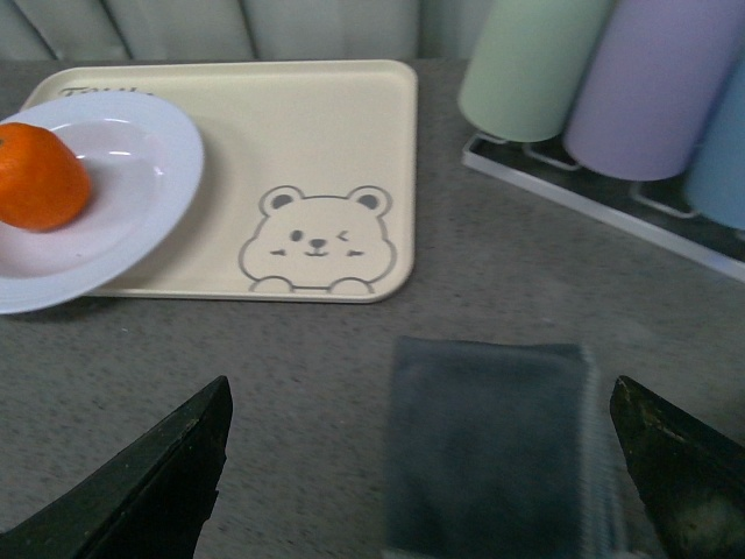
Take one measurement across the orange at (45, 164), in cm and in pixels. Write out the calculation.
Physical span ≈ 7.5 cm
Edge pixels: (45, 128), (45, 230)
Span in the image = 230 − 128 = 102 px
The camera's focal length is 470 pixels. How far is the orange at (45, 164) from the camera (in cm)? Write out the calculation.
Distance = focal length × physical span / span in the image = 470 × 7.5 / 102 = 34.6 cm
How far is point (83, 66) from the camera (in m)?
0.504
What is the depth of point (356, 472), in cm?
26.3
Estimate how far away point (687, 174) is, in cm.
28.8
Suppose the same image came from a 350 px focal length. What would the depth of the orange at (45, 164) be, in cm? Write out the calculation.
Distance = focal length × physical span / span in the image = 350 × 7.5 / 102 = 25.7 cm
